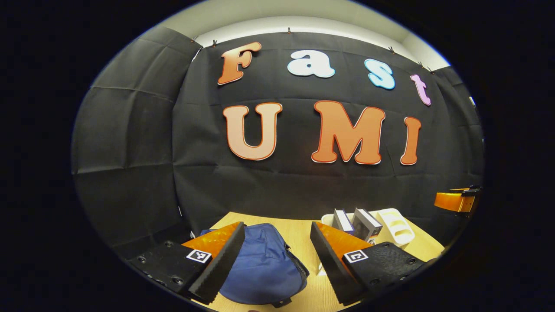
shallower of the point at 362,225 and the point at 318,213: point at 362,225
camera range to the point at 285,222 (cm): 69.5
relative depth the point at 224,206 wrt the point at 253,155 (cm): 10.5
depth of the point at 263,150 (cm): 67.1
the point at 200,93 depth estimate (cm): 64.8
the point at 285,222 to the point at 263,150 dist (cm): 46.7
